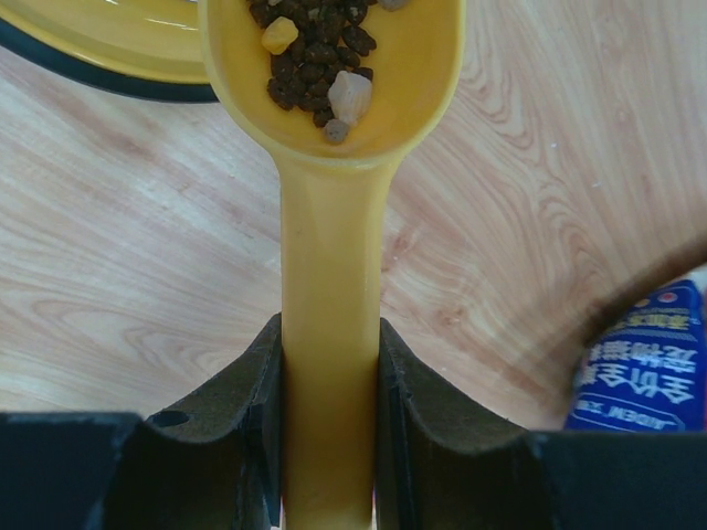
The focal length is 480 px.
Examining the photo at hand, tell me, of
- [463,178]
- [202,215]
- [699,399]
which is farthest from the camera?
[699,399]

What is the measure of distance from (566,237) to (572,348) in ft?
0.511

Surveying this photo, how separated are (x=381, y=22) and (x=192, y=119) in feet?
0.355

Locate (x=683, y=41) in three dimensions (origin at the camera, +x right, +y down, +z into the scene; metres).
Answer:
(0.201, -0.137, 0.298)

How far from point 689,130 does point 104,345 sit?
1.348 ft

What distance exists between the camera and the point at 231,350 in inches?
10.67

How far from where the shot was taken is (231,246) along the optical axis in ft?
0.767

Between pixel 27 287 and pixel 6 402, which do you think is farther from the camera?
pixel 6 402

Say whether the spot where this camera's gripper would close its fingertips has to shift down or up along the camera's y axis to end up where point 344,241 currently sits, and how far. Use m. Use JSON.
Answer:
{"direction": "up", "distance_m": 0.024}

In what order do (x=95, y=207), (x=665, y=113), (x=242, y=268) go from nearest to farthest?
(x=95, y=207) → (x=242, y=268) → (x=665, y=113)

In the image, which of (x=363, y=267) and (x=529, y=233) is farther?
(x=529, y=233)

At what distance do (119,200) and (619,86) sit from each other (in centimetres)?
28.9

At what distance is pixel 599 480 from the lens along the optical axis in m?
0.032

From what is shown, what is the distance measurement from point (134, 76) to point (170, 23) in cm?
2.3

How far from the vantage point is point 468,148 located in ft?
0.881

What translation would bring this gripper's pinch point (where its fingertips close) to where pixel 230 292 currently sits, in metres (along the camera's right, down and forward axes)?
(-0.058, -0.005, 0.099)

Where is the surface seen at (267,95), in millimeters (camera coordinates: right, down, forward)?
(-19, -38, 107)

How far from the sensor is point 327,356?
106 millimetres

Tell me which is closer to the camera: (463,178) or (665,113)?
(463,178)

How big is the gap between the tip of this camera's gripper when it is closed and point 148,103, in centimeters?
11.4

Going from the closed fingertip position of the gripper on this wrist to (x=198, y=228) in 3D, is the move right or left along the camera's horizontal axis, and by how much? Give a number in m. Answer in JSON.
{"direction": "left", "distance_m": 0.065}

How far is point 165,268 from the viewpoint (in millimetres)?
224

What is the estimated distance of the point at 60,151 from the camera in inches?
6.98

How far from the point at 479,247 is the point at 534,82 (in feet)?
0.347

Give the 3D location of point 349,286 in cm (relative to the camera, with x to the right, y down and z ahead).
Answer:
(-0.1, 0.5, 10.5)

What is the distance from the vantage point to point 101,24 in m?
0.160

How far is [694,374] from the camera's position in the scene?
0.364 m
